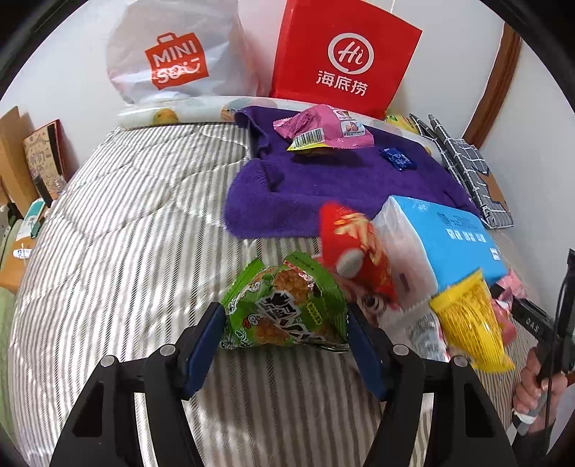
Estimate the true distance between the small blue candy seen at 398,159 and the red snack bag seen at 354,252.
27.9 centimeters

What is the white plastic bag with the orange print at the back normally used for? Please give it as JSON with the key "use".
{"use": "carrying shopping or other items"}

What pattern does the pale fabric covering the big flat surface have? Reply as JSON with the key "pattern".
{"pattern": "thin stripes"}

Camera distance of the pink packet seen at 323,128?
21.6 centimeters

Please give distance of the green snack packet seen at 287,309 from the purple towel seen at 323,187.
16.4 centimeters

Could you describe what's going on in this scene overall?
A pale cloth-covered surface holds a crowd of colourful packets, with a folded purple cloth and some bags toward the back. Dark gripper fingers reach in from the bottom edge, near a shiny green and brown packet. Part of a person's hand can be seen at the right side.

Depth order question: does the spot at 414,158 come after the green snack packet seen at 287,309 going away from the camera? (yes/no)
Yes

